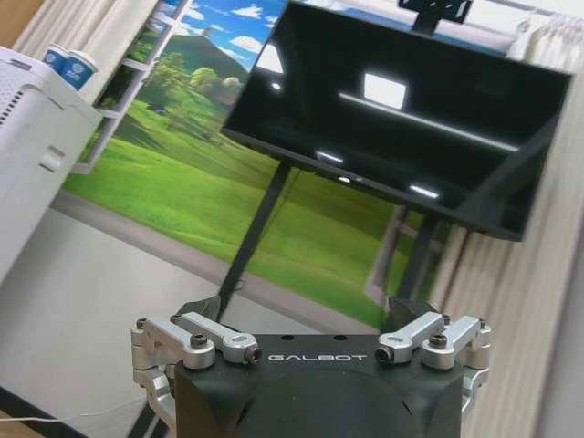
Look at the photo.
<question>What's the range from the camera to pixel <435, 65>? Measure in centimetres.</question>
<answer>Its depth is about 113.3cm.</answer>
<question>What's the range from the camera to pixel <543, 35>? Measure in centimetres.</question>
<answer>Its depth is about 130.8cm.</answer>
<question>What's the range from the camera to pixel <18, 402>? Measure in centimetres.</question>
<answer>Its depth is about 123.4cm.</answer>
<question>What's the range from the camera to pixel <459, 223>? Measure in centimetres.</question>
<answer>Its depth is about 103.8cm.</answer>
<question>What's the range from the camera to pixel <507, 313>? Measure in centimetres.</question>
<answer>Its depth is about 105.1cm.</answer>
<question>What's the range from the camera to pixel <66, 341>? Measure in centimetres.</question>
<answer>Its depth is about 127.9cm.</answer>
